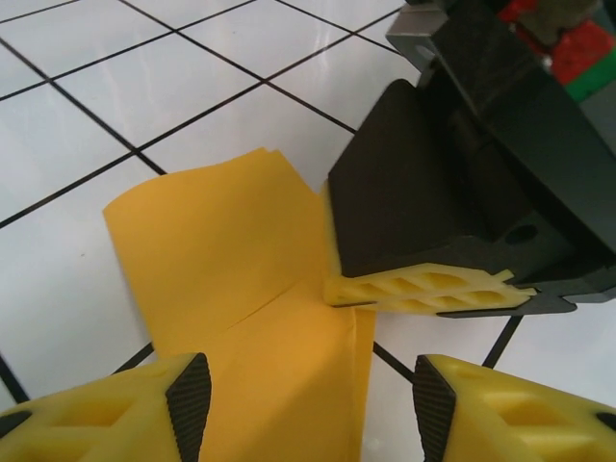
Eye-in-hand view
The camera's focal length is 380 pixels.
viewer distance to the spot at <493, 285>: 0.088 m
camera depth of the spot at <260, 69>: 0.266 m
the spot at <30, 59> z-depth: 0.262 m
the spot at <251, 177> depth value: 0.200 m
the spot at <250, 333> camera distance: 0.146 m
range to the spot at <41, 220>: 0.179 m
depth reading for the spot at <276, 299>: 0.156 m
